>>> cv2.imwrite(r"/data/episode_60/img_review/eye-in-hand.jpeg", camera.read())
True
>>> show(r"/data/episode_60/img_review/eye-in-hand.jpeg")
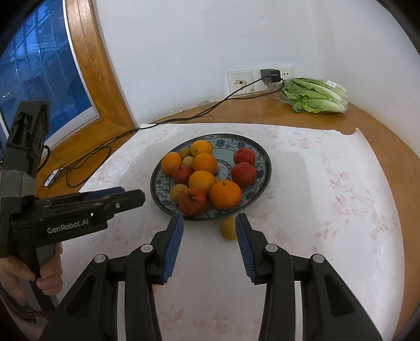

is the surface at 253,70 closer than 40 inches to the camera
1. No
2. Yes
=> 2. Yes
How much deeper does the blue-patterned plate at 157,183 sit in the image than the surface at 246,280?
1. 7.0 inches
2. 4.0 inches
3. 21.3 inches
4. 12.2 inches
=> 2. 4.0 inches
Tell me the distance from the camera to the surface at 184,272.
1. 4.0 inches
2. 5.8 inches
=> 2. 5.8 inches
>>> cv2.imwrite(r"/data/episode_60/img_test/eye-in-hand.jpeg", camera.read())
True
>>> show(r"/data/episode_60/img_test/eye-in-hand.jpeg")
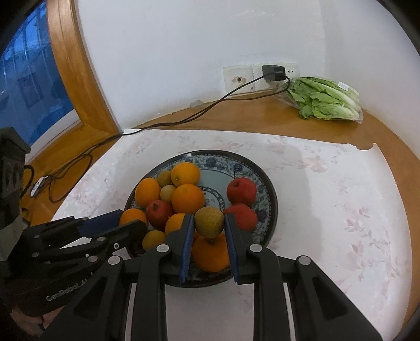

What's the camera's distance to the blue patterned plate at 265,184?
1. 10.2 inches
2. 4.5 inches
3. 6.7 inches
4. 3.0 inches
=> 3. 6.7 inches
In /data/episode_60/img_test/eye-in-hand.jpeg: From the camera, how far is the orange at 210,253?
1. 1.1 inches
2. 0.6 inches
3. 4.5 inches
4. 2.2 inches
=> 3. 4.5 inches
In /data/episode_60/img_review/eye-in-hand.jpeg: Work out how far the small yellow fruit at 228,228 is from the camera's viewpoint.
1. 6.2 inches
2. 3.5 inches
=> 1. 6.2 inches
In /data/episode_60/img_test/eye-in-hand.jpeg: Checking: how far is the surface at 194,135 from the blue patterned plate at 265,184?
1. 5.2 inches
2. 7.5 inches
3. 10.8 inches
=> 2. 7.5 inches
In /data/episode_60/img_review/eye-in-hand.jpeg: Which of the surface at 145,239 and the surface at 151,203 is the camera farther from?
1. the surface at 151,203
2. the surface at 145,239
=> 1. the surface at 151,203
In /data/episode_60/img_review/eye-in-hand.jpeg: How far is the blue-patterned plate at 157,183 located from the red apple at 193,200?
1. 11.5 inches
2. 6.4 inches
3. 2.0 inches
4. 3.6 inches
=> 4. 3.6 inches
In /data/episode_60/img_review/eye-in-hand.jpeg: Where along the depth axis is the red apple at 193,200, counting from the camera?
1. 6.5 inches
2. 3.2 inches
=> 1. 6.5 inches
